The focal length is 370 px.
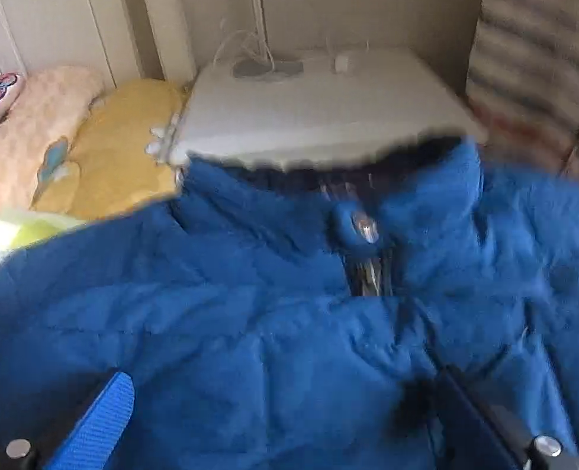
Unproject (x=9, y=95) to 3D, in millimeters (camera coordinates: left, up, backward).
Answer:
(595, 319, -575)

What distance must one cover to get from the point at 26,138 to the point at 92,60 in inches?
12.08

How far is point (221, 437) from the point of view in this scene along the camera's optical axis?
0.340ft

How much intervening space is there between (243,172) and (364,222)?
0.08m

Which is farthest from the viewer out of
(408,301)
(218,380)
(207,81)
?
(207,81)

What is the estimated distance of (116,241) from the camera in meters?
0.18

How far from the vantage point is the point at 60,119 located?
0.60 m

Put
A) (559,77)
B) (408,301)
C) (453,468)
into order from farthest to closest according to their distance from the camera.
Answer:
(559,77) > (408,301) > (453,468)

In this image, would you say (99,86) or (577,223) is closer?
(577,223)

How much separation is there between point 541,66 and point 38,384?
0.77m

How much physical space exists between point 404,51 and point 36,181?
2.814ft

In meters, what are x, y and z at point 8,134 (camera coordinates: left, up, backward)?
(0.520, 0.203, -0.517)

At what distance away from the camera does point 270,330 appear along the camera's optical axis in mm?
136

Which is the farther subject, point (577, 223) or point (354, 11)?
point (354, 11)

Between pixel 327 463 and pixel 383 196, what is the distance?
0.13 metres

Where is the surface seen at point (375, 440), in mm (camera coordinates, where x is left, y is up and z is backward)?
(-28, -65, -102)

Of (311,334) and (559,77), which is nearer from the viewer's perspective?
(311,334)

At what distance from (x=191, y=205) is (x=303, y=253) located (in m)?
0.07

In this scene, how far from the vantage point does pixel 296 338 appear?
0.13 metres

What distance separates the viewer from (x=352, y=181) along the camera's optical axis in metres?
0.20

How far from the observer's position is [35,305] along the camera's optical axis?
5.92 inches

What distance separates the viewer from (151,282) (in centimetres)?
16.1

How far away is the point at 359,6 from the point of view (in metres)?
0.73
